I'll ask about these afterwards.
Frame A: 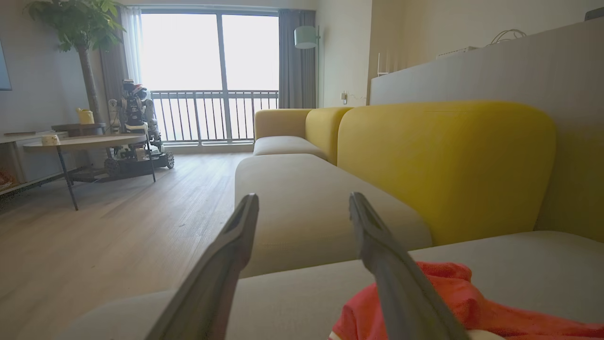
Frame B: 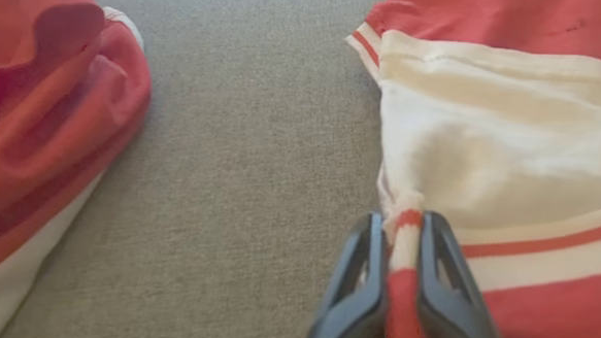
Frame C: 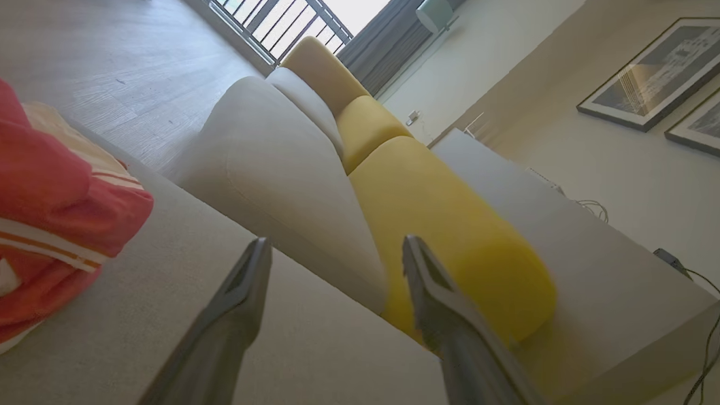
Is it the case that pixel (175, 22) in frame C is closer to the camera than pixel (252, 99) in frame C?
No
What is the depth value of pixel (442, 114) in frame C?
Depth: 6.6 feet.
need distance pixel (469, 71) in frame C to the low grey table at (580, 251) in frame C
Just about 5.0 feet.
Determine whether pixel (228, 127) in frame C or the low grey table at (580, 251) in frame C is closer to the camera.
Pixel (228, 127) in frame C sits closer.
